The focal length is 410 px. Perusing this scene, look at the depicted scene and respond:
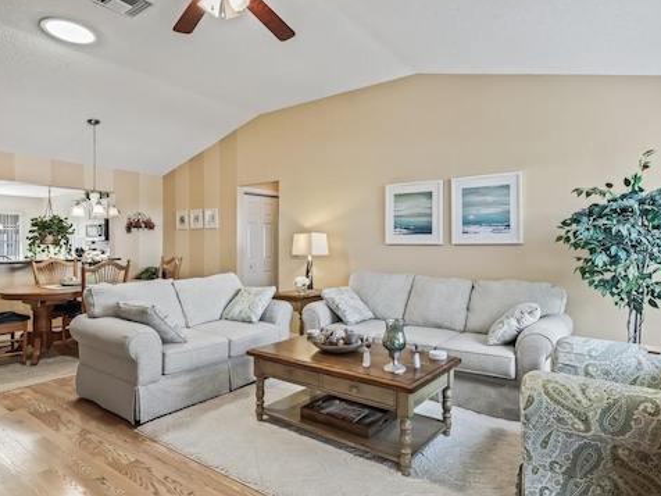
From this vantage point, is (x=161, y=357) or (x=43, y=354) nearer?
(x=161, y=357)

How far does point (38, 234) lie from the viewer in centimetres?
555

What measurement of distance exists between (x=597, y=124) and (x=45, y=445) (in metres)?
4.67

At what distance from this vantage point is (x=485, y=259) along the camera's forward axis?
12.9 ft

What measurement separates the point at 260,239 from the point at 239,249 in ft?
1.66

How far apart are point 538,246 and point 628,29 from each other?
1776 mm

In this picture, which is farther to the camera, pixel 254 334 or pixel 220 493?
pixel 254 334

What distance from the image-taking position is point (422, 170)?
4325 mm

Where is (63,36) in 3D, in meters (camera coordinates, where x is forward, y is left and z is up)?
(3.65, 2.29, 1.81)

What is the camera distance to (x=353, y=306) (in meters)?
3.90

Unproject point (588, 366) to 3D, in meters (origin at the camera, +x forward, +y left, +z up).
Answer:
(2.02, -1.32, -0.60)

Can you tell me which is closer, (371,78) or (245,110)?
(371,78)

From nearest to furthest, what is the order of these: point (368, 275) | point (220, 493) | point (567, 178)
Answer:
point (220, 493), point (567, 178), point (368, 275)

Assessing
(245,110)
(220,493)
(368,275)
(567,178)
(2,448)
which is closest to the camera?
(220,493)

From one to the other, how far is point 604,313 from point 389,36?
296 centimetres

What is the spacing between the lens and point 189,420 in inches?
112

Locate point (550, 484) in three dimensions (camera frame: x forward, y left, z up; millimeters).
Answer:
(1648, -917, -983)

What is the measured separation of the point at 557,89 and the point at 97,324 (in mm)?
4251

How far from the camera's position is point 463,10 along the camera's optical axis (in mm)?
2734

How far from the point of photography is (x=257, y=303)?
12.7 ft

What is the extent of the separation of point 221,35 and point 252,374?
2956 millimetres

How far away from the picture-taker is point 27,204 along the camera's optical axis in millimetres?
5665

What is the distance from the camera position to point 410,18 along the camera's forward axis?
3015mm
